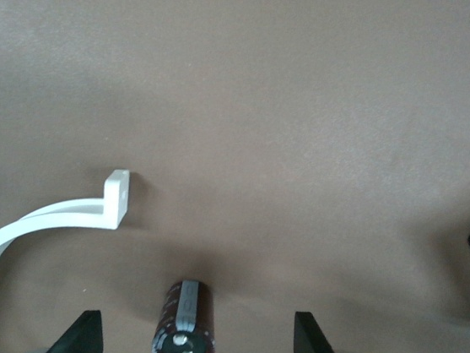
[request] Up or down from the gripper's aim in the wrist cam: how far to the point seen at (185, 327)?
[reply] up 8 millimeters
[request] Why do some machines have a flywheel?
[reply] A flywheel stores rotational energy, which helps keep the machine's speed steady.
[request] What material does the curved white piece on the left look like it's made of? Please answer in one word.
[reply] Plastic
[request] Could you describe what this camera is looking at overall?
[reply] The view shows a mostly empty, plain brownish-grey surface. A curved white piece with a squared-off end comes in from the left, and a dark cylindrical object with a grey stripe sits near the bottom. Two dark gripper tips poke in along the bottom edge.
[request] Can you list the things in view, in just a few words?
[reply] White curved piece, dark cylinder, gripper tips, brownish surface
